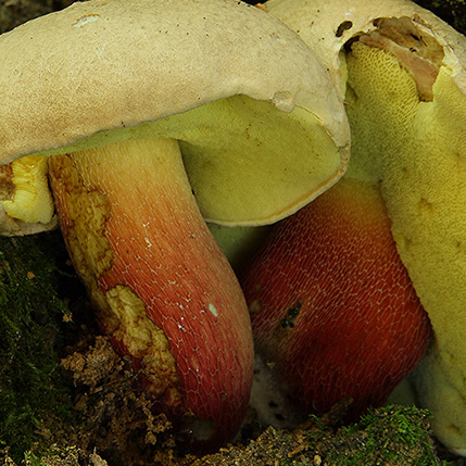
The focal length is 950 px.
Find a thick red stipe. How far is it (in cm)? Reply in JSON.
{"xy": [158, 280], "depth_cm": 20.4}
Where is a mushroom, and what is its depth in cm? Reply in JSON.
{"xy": [442, 203], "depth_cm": 21.1}
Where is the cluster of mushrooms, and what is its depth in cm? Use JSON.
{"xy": [290, 198], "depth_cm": 21.7}
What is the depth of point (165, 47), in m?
0.17
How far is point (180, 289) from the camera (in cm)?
20.4
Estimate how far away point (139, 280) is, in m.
0.20
